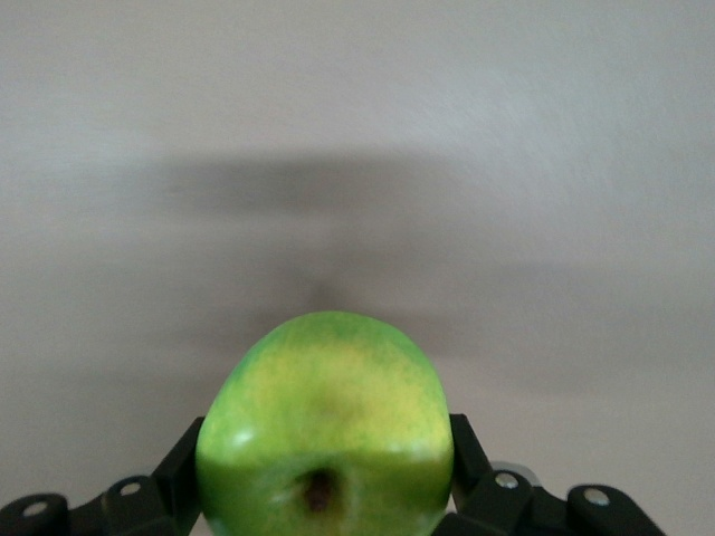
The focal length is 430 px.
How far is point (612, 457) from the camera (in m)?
0.26
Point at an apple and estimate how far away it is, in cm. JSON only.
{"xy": [326, 432], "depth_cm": 10.8}
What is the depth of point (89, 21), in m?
0.23
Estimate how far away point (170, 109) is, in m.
0.24
